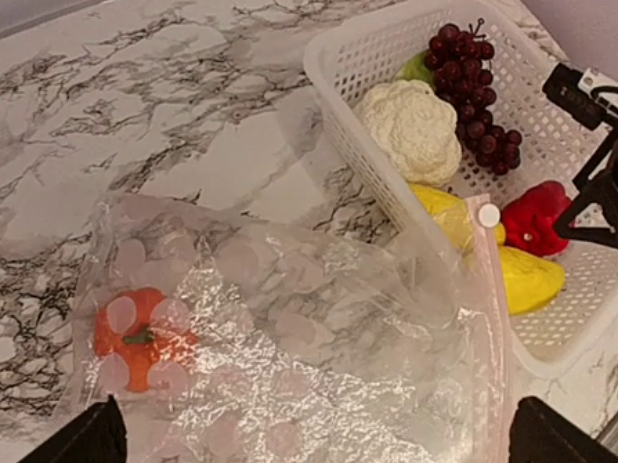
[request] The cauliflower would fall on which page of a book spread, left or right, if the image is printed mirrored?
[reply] left
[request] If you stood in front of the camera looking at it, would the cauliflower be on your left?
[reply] yes
